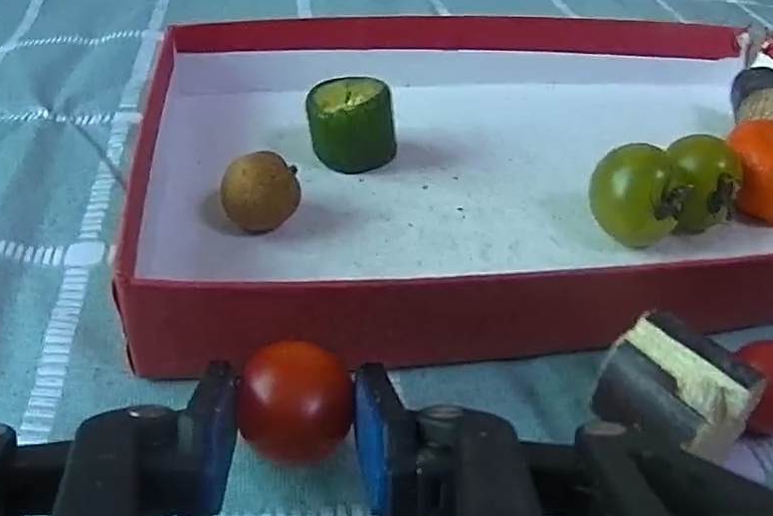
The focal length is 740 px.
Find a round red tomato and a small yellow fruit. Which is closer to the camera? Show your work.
Round red tomato: pixel (295, 396), depth ≈ 14.1 cm
Small yellow fruit: pixel (262, 190), depth ≈ 23.7 cm
Depths: 14.1 < 23.7
Closer to the camera: round red tomato
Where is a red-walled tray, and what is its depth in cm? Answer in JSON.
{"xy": [472, 248], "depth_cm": 24.0}
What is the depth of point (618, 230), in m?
0.232
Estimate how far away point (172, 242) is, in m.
0.242
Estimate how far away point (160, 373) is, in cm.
18.8
